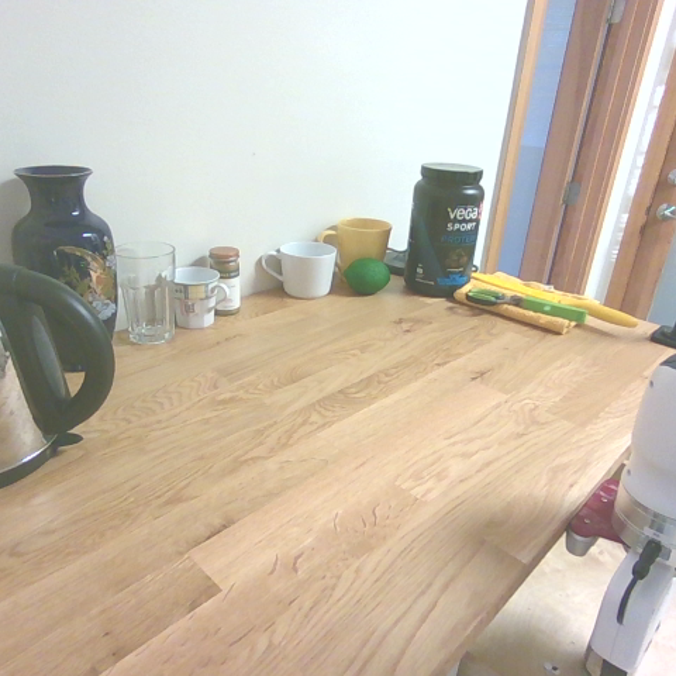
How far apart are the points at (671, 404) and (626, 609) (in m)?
0.16
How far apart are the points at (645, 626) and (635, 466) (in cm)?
12.2
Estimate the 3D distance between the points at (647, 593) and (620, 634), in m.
0.04
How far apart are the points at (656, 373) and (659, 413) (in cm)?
3.2
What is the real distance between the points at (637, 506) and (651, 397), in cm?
9.5
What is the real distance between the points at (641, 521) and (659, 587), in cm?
5.0
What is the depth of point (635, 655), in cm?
43.4
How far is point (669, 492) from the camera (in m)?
0.44
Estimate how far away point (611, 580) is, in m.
0.45
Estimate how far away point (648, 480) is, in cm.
45.3
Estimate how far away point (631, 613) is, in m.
0.43
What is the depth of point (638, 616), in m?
0.43
